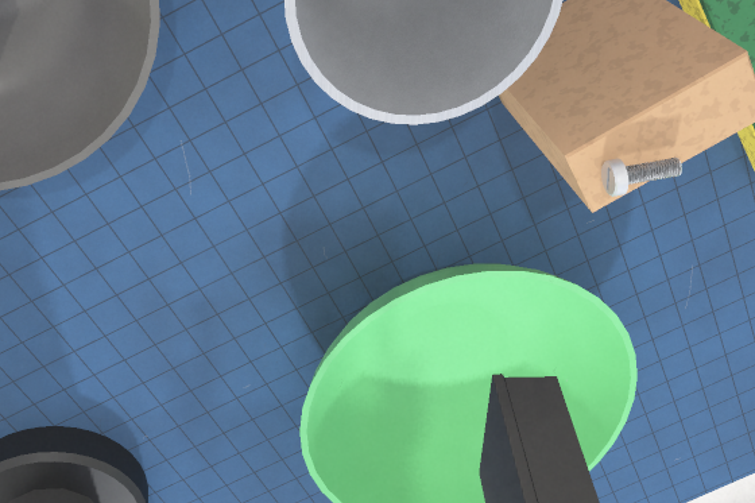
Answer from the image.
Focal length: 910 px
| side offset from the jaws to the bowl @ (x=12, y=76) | left: 10 centimeters |
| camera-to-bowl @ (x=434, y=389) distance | 45 centimeters |
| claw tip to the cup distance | 24 centimeters |
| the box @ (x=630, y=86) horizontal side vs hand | right |
